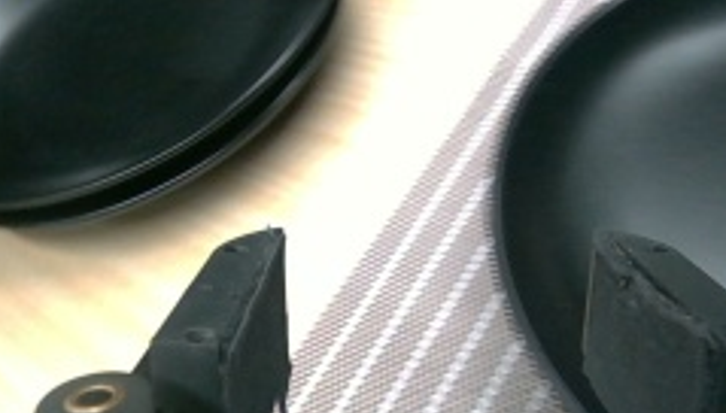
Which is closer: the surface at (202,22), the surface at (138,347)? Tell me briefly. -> The surface at (138,347), it seems.
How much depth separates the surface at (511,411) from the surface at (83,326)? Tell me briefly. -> Estimated 66 mm.
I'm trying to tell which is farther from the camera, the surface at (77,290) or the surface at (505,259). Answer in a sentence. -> The surface at (77,290), it's more distant.
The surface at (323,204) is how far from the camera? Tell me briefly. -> Close to 250 mm.
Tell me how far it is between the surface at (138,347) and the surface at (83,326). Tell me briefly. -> Roughly 29 mm in a straight line.
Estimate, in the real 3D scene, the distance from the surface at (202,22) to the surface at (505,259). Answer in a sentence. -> I get 208 mm.
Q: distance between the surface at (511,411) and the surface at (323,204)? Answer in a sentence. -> They're about 105 mm apart.
